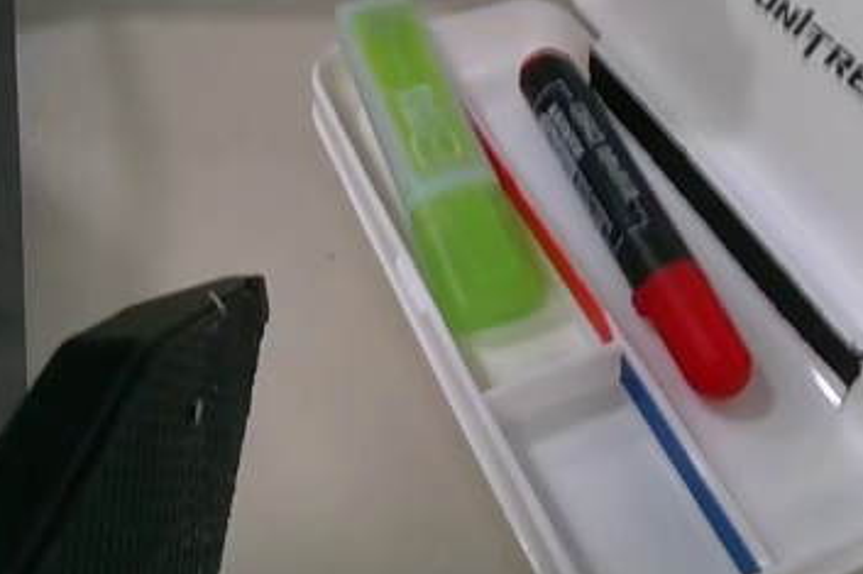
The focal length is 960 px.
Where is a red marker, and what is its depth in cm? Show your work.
Position in the image: (673, 296)
Endpoints: (606, 241), (661, 209)
Size in the image = √((661 - 606)² + (241 - 209)²) = 64 px
Actual size ≈ 1.7 cm
Depth = focal length × actual size / size in the image = 960 × 1.7 / 64 = 25.5 cm
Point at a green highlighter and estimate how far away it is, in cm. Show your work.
Position in the image: (485, 277)
Endpoints: (395, 179), (474, 141)
Size in the image = √((474 - 395)² + (179 - 141)²) = 88 px
Actual size ≈ 2.4 cm
Depth = focal length × actual size / size in the image = 960 × 2.4 / 88 = 26.2 cm
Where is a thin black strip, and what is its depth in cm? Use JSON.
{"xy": [756, 260], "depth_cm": 25.3}
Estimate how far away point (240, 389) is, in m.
0.092
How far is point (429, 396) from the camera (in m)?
0.242
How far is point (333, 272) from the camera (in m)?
0.271
